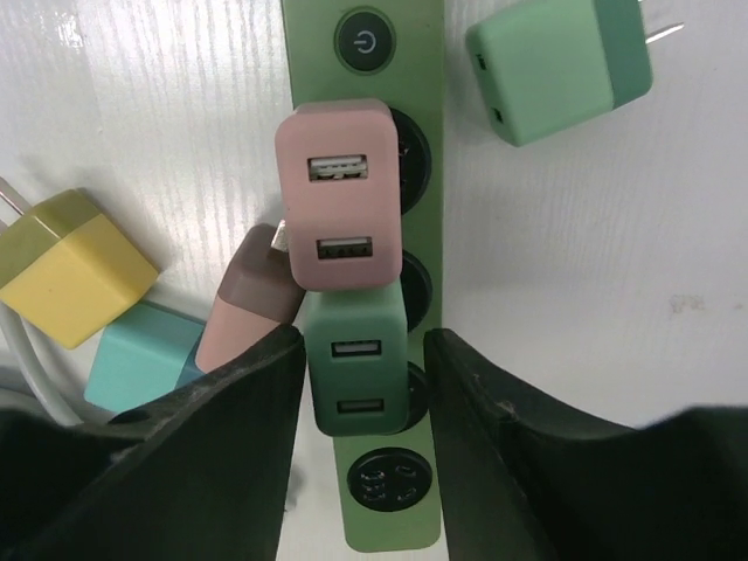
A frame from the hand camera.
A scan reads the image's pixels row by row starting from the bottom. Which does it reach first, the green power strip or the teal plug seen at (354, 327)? the teal plug
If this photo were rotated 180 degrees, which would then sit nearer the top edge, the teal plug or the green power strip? the teal plug
